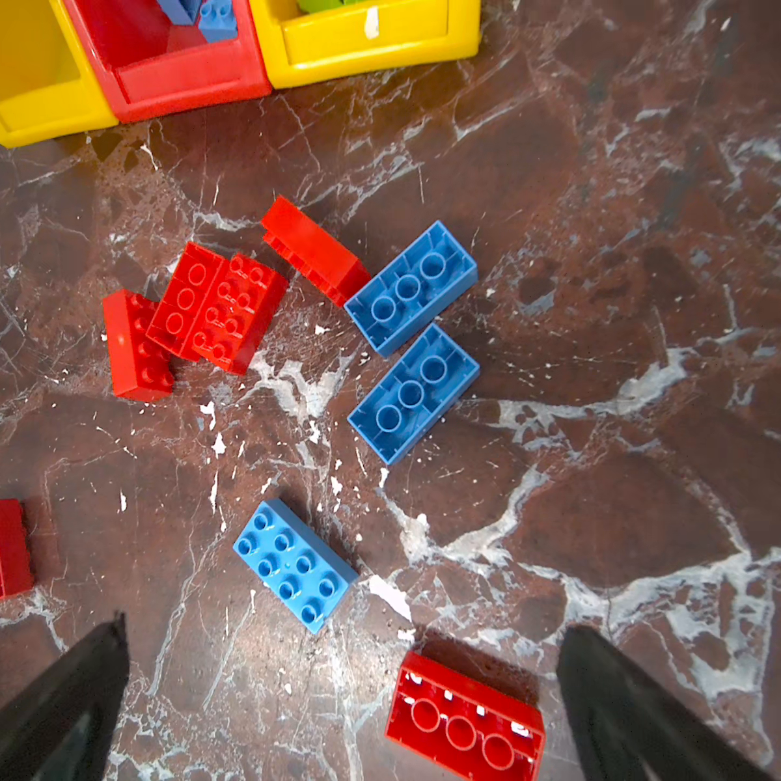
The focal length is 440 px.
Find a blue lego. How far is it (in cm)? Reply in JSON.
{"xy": [433, 372], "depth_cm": 22.7}
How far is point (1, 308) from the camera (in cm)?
36.8
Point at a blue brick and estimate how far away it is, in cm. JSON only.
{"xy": [433, 272], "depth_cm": 23.7}
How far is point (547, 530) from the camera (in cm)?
21.4
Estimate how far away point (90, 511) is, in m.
0.311
